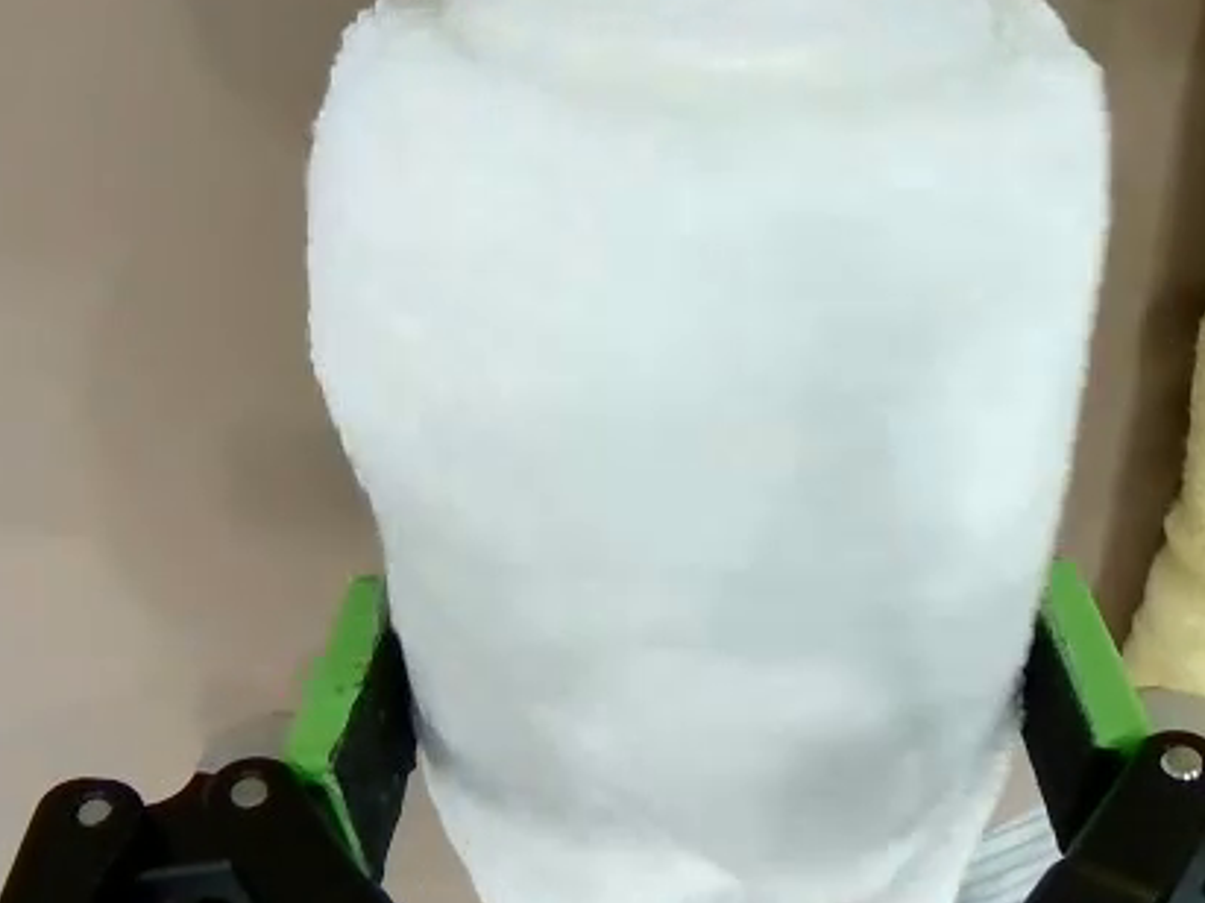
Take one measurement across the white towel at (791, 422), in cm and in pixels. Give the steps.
Actual size ≈ 7.0 cm
Edges: (339, 429), (1078, 418)
Apparent size = √((1078 - 339)² + (429 - 418)²) = 739 px
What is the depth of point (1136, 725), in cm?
10.1
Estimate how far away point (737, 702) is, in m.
0.097
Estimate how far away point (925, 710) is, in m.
0.103
